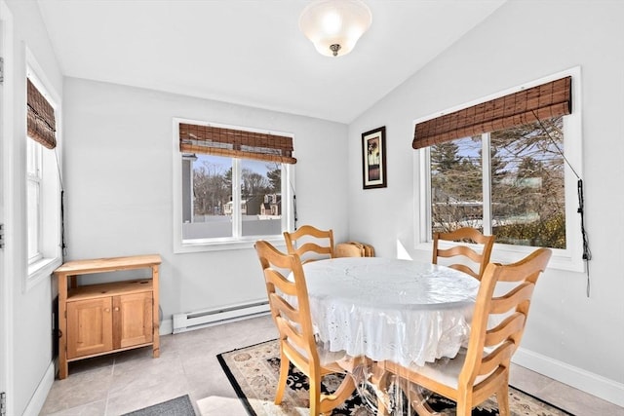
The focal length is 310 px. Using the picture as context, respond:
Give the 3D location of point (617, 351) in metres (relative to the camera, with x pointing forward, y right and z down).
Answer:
(1.89, 1.88, 0.88)

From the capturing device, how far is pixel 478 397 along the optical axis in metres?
1.30

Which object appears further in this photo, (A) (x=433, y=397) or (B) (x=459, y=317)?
(A) (x=433, y=397)

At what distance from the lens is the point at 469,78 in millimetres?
2688

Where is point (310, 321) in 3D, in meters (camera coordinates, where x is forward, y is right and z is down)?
(1.40, -0.01, 0.52)

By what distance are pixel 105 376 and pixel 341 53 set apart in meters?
2.79

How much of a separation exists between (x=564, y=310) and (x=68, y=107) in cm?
417

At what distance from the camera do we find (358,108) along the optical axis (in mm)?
3820

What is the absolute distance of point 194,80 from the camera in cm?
291

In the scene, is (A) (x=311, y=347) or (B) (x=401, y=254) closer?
(A) (x=311, y=347)

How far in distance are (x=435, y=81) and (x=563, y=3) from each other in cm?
103

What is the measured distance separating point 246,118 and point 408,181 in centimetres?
193

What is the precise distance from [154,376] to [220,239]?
1484 millimetres

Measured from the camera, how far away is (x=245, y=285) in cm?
345

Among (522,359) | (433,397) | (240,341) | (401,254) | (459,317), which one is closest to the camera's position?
(459,317)

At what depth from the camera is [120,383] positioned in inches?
85.0

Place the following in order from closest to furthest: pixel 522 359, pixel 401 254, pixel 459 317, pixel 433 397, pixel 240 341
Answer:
1. pixel 459 317
2. pixel 433 397
3. pixel 522 359
4. pixel 240 341
5. pixel 401 254

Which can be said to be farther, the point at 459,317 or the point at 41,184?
the point at 41,184

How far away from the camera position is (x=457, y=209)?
9.73 feet

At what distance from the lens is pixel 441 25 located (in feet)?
8.37

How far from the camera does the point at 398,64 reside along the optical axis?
9.85 feet

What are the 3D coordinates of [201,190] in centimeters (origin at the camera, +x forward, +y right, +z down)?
(329, -119, -19)

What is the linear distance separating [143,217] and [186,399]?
168cm
